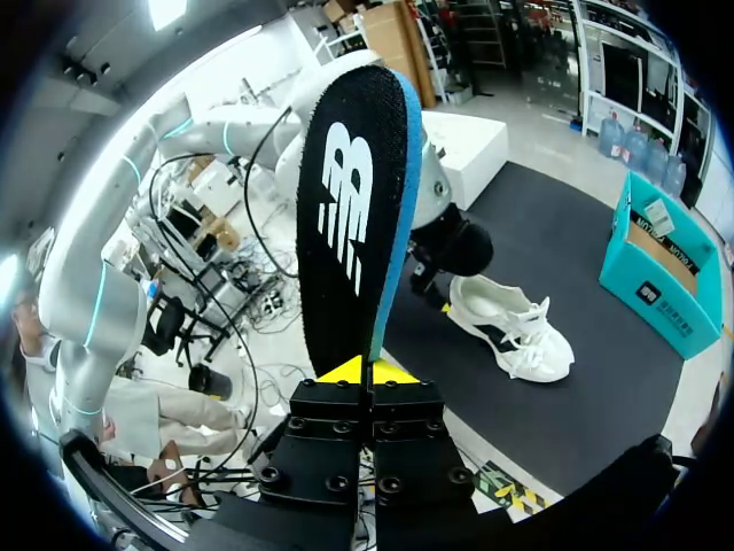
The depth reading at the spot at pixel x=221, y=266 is 199 centimetres.
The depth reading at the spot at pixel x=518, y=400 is 34 centimetres.
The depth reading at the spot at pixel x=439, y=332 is 47 centimetres.
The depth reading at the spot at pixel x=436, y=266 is 32 centimetres.
